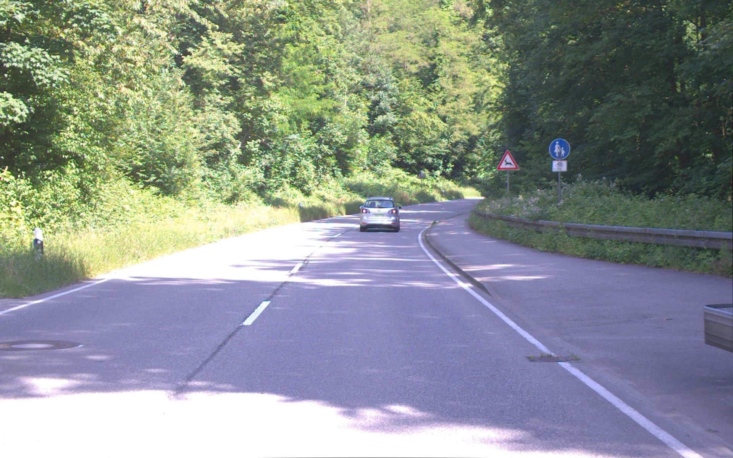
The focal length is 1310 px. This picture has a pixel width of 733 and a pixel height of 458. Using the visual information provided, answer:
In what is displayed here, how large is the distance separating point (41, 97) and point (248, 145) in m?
36.3

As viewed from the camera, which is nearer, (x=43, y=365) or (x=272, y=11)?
(x=43, y=365)

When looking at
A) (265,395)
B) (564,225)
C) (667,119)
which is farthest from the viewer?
(667,119)

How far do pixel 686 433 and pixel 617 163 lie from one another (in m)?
43.3

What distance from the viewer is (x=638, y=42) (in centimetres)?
4194

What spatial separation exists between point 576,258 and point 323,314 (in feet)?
44.5

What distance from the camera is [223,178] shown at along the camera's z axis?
64.9 m

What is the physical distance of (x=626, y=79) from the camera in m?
50.9

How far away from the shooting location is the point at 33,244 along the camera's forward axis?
26391 millimetres

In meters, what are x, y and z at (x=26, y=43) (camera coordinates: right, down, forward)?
(-7.46, -3.98, 28.91)

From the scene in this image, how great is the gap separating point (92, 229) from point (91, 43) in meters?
5.54

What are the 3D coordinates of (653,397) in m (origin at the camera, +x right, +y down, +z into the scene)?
(2.38, 1.41, 10.73)

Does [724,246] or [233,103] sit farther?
[233,103]

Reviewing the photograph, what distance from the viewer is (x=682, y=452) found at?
8.34 meters

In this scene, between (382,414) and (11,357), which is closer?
(382,414)

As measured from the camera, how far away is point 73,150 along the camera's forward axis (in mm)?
31066

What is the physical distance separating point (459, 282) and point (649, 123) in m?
17.6

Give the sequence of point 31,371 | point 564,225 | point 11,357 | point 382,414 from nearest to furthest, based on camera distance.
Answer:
point 382,414 < point 31,371 < point 11,357 < point 564,225

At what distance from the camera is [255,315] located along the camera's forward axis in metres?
18.2

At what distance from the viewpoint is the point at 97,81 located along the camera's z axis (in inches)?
1257

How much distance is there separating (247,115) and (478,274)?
41.8 m

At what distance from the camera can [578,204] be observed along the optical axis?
38133mm

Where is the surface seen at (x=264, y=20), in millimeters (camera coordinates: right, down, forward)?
(-5101, -10387, 66976)
